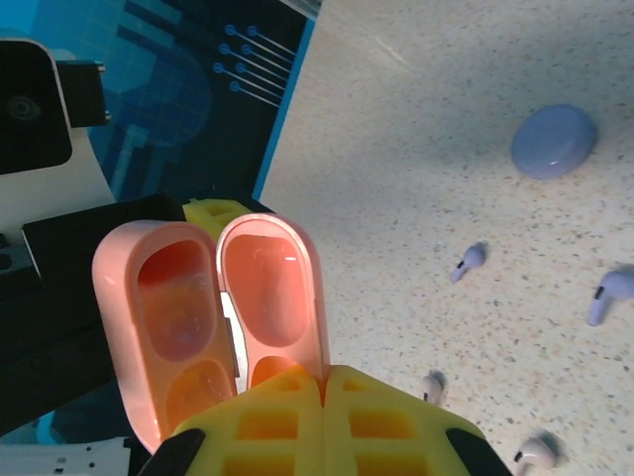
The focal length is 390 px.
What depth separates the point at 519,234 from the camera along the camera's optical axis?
266mm

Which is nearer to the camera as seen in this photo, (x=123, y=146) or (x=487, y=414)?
(x=487, y=414)

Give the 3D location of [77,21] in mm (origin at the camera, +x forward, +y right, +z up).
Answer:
(616, -386, 354)

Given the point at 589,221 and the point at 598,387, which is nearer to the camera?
the point at 598,387

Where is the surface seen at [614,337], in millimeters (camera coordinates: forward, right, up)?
(205, 158, -51)

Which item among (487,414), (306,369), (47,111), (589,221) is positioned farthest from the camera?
(487,414)

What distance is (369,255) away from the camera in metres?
0.40

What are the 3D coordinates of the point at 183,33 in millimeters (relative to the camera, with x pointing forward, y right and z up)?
(687, -241, 373)

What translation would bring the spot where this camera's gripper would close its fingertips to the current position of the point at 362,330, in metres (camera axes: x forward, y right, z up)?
(0.288, 0.041, -0.052)

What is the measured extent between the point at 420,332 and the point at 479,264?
0.08m

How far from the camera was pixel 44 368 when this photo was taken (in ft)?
0.35

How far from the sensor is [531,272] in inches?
9.93

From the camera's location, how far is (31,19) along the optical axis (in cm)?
58.9

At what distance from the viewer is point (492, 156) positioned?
0.30 meters

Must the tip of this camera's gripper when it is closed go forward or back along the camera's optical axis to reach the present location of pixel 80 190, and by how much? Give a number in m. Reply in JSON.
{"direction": "forward", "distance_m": 0.058}

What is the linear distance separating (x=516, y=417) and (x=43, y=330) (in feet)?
0.82

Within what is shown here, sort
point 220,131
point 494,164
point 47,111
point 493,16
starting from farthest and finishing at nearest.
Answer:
point 220,131 > point 493,16 > point 494,164 > point 47,111

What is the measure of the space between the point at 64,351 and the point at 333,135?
0.47 meters

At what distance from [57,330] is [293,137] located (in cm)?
58.8

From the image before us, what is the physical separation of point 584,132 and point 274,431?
0.25 metres

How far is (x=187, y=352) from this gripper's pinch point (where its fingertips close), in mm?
35

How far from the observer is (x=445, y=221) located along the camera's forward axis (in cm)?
32.6

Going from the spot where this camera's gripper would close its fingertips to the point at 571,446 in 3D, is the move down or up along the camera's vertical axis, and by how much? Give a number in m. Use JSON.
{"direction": "down", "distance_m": 0.076}

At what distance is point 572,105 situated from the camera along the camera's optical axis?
241mm

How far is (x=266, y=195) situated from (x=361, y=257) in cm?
33.0

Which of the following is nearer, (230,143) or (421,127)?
(421,127)

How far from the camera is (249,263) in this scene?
0.09 meters
